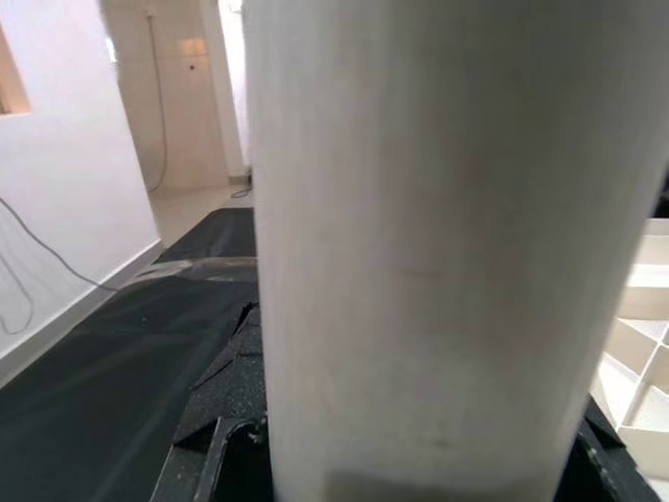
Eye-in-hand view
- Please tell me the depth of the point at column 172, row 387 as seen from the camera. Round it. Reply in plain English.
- Seen from the camera, the point at column 172, row 387 lies at a depth of 33 cm.
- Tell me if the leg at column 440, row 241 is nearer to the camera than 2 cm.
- no
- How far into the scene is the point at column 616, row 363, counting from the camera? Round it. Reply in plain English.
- The depth at the point at column 616, row 363 is 30 cm.
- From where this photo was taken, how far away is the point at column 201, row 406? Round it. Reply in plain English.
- The point at column 201, row 406 has a depth from the camera of 7 cm.
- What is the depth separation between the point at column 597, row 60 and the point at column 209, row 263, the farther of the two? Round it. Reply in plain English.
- The point at column 209, row 263 is farther from the camera than the point at column 597, row 60 by 47 cm.
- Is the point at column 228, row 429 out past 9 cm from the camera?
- no
